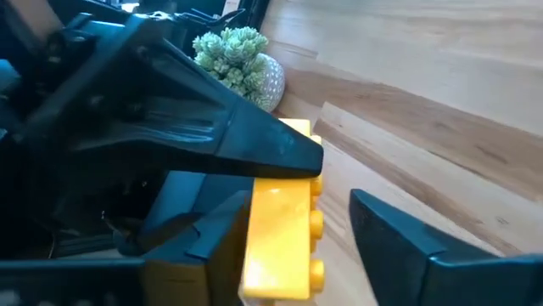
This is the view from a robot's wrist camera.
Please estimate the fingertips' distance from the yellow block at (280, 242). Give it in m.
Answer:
Close to 0.029 m.
